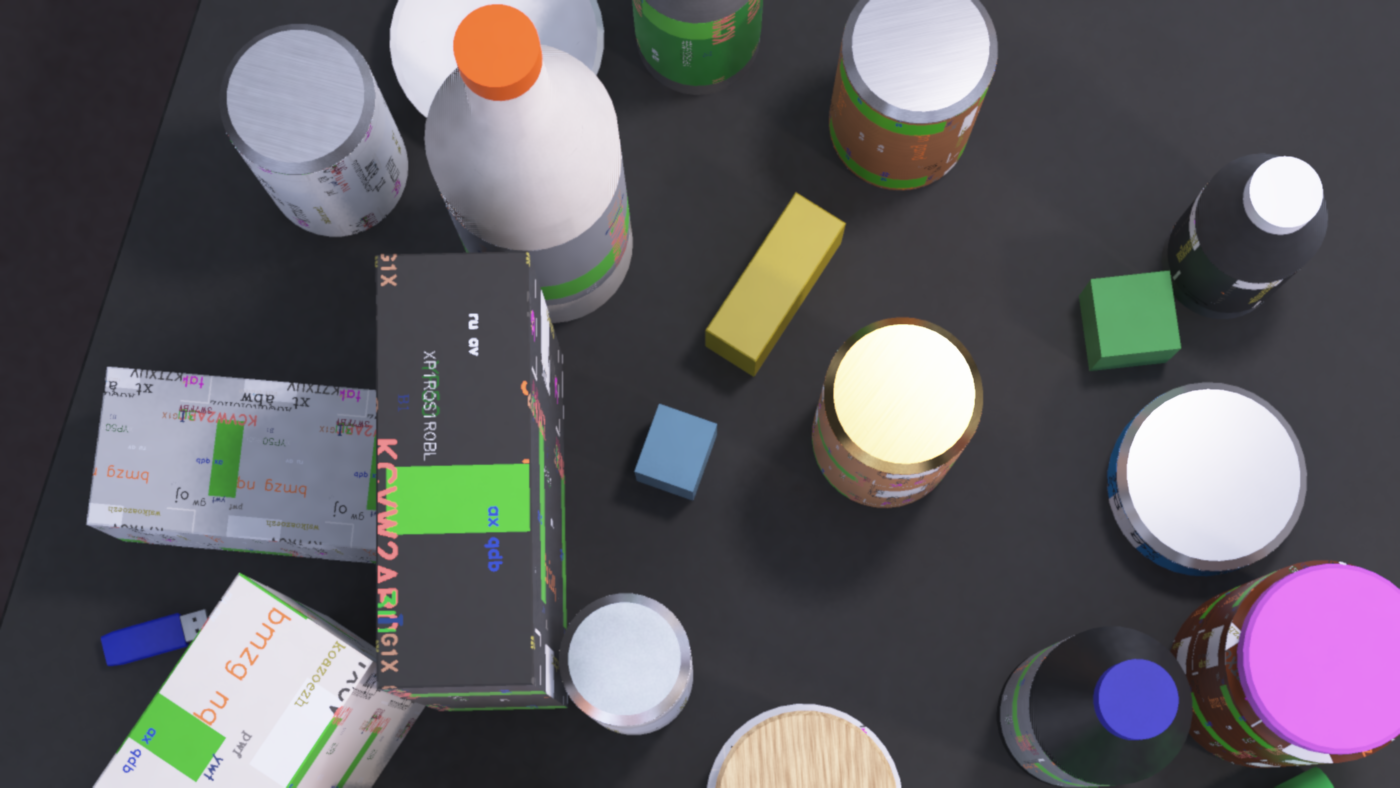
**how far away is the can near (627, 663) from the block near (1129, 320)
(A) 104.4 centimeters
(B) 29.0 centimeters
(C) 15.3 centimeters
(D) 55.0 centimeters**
(B)

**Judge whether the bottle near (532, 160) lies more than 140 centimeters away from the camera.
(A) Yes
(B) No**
(B)

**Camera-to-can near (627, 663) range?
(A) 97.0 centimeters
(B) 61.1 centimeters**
(A)

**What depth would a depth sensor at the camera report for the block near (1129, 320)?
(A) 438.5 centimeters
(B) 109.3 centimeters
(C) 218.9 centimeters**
(B)

